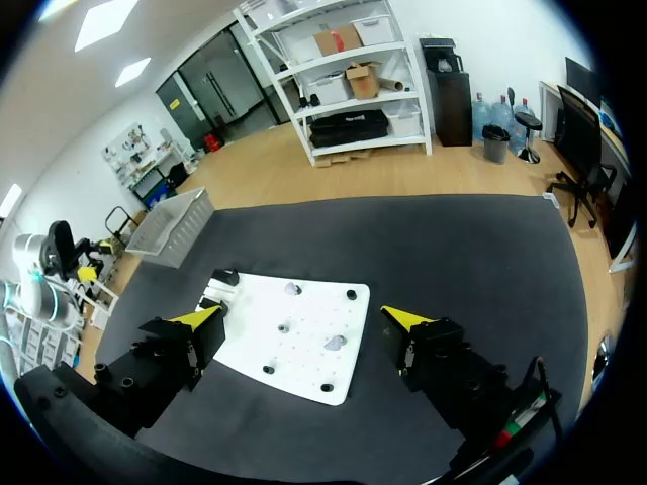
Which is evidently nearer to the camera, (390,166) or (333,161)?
(390,166)

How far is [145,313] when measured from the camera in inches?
16.20

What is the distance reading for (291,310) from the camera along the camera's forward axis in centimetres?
28.6

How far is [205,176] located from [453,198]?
3880mm

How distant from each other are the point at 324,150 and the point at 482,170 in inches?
58.23

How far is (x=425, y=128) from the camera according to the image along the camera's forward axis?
143.6 centimetres

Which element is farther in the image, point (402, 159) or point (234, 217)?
point (402, 159)

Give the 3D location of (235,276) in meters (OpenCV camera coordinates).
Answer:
(-0.123, 0.067, 0.336)

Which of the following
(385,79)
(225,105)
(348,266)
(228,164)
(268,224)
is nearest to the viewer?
(348,266)

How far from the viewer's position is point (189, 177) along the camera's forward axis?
155.31 inches

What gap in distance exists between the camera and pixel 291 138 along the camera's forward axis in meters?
2.90

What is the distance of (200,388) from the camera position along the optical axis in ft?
0.79

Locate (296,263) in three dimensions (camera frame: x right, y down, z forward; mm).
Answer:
(-21, 45, 347)

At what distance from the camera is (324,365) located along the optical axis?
0.22 m

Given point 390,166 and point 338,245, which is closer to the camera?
point 338,245

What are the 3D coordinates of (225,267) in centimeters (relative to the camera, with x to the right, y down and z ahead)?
(-16.9, 6.4, 40.9)

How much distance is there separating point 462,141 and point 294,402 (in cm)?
216.5

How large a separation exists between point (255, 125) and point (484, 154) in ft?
13.03

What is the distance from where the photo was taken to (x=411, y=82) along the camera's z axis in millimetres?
1433

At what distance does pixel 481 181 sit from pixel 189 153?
18.249 feet

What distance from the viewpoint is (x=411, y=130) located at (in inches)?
59.31

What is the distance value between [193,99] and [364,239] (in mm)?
4964

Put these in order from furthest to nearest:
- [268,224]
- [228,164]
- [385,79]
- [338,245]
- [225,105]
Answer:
[225,105]
[228,164]
[385,79]
[268,224]
[338,245]
